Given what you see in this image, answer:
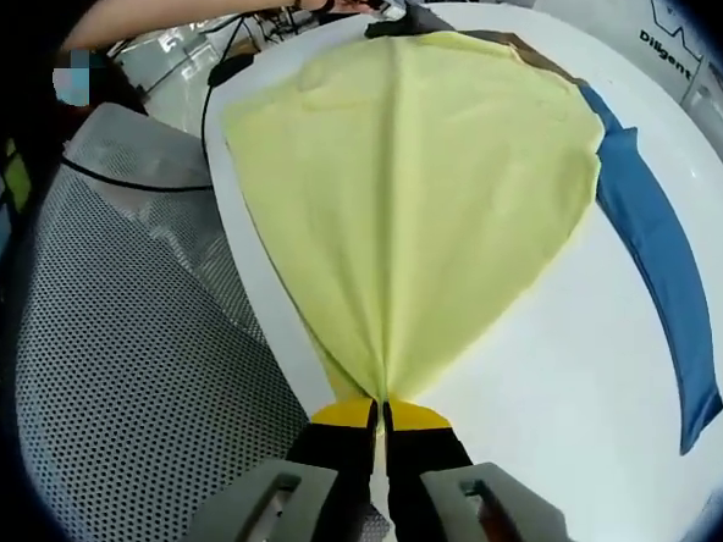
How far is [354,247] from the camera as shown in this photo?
0.480 feet

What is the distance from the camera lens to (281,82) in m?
0.255

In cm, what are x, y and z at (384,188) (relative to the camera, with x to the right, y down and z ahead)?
(1.4, -5.2, 15.6)

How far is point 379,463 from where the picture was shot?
103mm

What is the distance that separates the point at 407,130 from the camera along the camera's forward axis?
17.1 centimetres

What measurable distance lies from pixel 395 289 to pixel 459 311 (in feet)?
0.116

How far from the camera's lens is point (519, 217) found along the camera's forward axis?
0.132m

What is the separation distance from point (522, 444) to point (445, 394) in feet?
0.181

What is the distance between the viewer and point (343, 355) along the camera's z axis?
5.00 inches

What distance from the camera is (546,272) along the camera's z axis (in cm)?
12.0

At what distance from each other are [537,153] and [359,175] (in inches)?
5.31

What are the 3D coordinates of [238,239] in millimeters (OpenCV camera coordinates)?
(-88, -23, 170)

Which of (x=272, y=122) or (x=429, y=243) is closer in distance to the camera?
(x=429, y=243)

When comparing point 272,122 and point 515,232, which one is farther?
point 272,122

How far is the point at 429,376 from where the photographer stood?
0.115 meters

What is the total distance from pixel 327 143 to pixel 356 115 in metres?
0.038

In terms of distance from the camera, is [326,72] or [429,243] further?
[326,72]

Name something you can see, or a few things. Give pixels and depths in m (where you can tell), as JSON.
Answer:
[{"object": "white table", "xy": [556, 380], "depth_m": 0.100}, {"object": "blue template", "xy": [660, 258]}]
